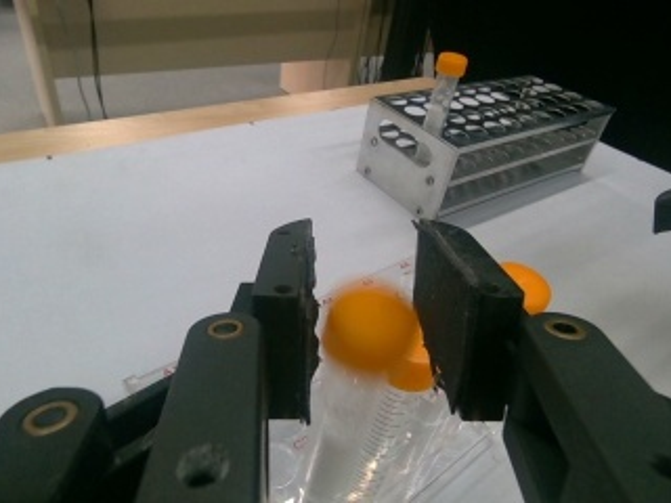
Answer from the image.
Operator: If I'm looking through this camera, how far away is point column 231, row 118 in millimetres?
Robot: 535 mm.
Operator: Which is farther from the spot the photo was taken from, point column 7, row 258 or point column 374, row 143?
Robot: Point column 374, row 143.
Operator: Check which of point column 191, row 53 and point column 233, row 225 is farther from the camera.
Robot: Point column 191, row 53.
